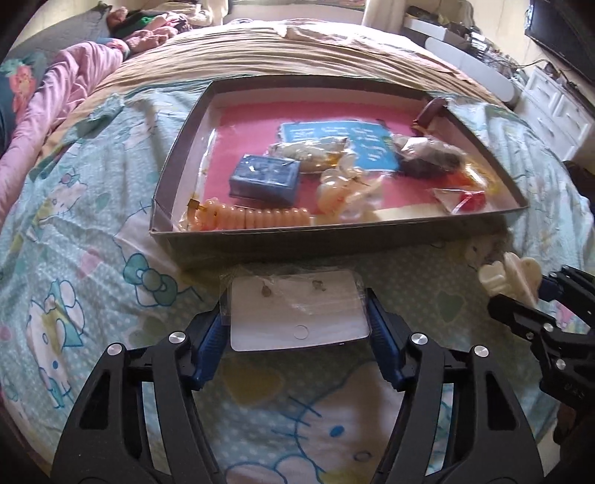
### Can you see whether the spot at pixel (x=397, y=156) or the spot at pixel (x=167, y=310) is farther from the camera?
The spot at pixel (x=397, y=156).

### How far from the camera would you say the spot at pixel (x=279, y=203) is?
5.4 inches.

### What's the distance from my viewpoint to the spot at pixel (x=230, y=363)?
3.9 inches.

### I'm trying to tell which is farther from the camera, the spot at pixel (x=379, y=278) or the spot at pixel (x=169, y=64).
The spot at pixel (x=169, y=64).

